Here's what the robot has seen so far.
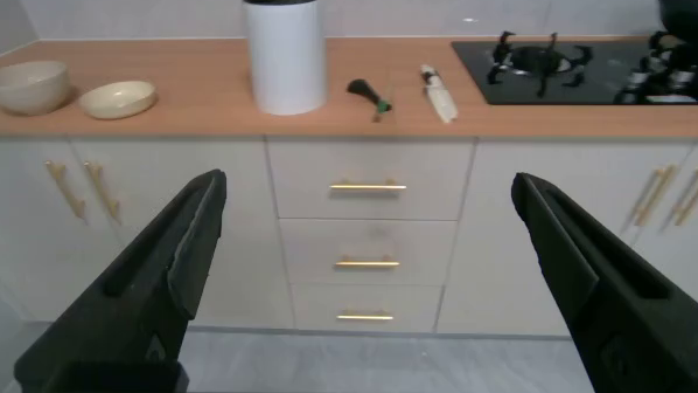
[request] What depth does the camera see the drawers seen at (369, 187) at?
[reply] 0.714 meters
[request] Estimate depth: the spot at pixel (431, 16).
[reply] 1.037 meters
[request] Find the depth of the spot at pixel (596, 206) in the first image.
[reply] 0.746 meters
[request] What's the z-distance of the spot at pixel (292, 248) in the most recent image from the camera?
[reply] 0.840 meters
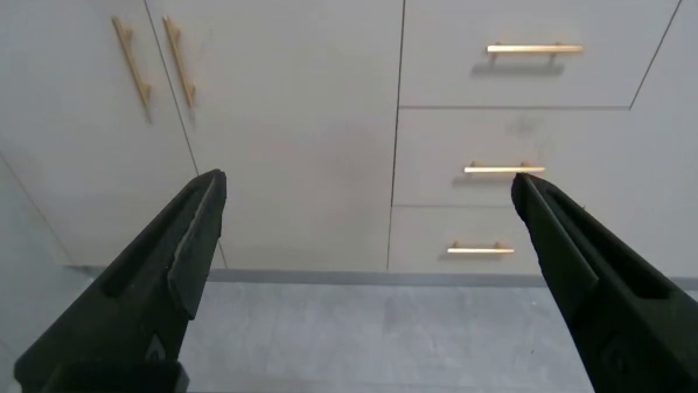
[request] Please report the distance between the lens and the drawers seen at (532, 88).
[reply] 0.602 meters
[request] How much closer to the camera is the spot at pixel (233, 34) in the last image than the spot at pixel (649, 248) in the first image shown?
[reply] 0.254 meters
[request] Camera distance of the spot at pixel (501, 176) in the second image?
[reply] 0.701 meters
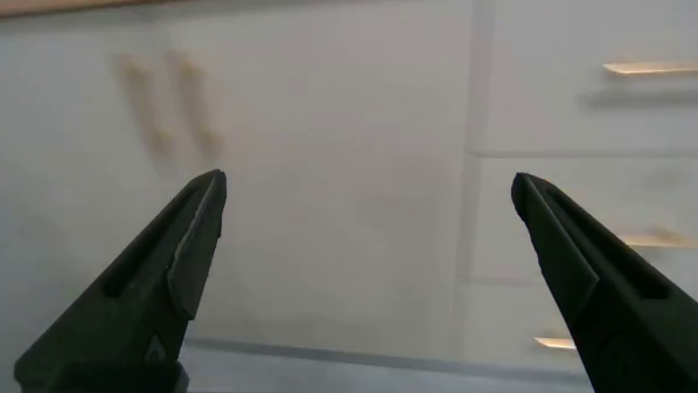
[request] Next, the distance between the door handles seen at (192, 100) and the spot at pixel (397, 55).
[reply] 0.266 meters
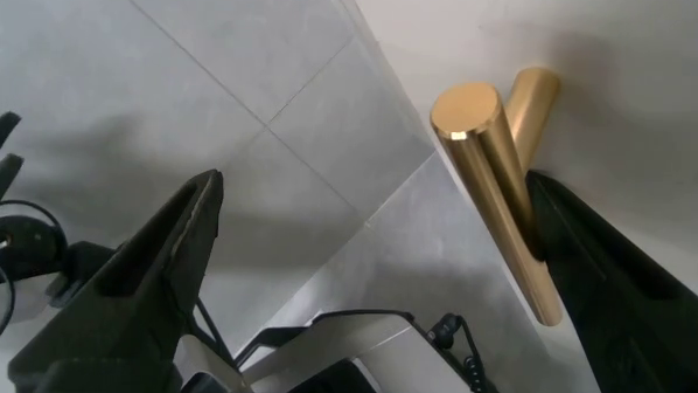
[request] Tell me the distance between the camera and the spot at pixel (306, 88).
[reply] 0.578 meters
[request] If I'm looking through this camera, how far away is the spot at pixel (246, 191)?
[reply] 0.647 meters
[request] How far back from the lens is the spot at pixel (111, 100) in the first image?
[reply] 0.735 meters
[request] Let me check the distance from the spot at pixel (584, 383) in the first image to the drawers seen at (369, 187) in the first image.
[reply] 0.836 meters
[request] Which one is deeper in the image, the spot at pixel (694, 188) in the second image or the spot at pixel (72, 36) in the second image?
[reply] The spot at pixel (694, 188) in the second image
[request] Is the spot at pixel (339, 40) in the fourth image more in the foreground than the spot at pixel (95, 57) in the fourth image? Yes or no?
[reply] No
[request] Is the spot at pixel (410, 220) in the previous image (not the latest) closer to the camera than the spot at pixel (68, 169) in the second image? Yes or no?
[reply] Yes
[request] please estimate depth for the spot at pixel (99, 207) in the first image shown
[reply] 0.811 meters
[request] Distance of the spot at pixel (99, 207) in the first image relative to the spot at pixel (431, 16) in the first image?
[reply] 0.949 meters
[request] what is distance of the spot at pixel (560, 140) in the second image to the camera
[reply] 0.656 meters
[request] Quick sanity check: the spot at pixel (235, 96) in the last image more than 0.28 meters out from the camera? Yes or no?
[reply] Yes
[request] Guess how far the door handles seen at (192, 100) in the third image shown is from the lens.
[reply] 0.485 meters
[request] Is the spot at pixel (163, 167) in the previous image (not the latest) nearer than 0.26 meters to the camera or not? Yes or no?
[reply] No
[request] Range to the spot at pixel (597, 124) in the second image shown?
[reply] 0.639 meters
